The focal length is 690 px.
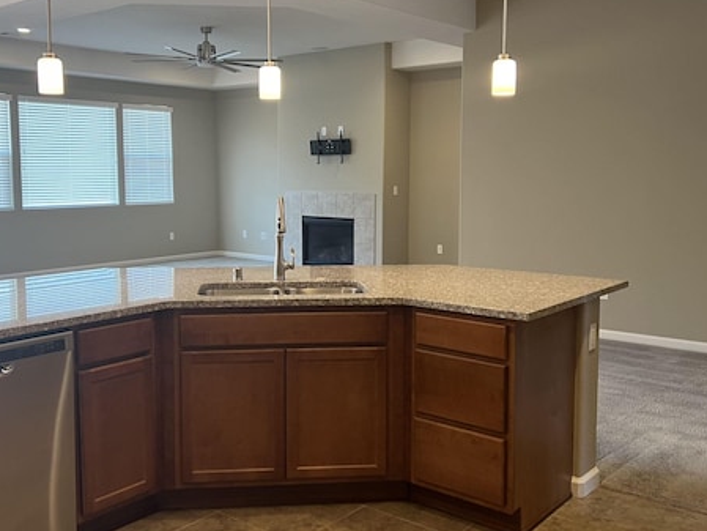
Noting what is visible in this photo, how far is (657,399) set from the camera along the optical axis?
4346mm

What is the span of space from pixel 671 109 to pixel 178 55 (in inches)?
239

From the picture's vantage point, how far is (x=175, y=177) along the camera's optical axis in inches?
411

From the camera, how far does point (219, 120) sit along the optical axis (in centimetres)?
1091

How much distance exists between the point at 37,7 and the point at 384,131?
421 centimetres

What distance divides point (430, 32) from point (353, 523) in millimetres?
4690

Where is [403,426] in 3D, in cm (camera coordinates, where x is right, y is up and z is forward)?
(21, -66, 291)

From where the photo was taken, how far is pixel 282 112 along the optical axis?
29.9 feet

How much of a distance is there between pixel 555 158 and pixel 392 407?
370 cm

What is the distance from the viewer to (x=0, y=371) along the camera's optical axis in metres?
2.23

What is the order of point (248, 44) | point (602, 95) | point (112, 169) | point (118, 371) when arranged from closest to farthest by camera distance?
point (118, 371) < point (602, 95) < point (248, 44) < point (112, 169)

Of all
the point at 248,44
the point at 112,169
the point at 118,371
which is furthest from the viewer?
the point at 112,169

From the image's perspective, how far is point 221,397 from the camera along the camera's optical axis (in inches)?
110

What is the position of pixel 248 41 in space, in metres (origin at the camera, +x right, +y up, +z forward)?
(-1.23, 2.61, 7.87)

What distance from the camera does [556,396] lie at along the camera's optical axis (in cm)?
289

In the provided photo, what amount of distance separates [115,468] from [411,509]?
47.3 inches

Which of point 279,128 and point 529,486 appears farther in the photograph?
point 279,128

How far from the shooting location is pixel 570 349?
2966 millimetres

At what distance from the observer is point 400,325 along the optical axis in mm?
2846

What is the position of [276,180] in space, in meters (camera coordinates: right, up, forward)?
(-1.17, 1.29, 10.31)

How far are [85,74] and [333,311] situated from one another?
721 centimetres

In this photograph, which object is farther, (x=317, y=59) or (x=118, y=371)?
(x=317, y=59)
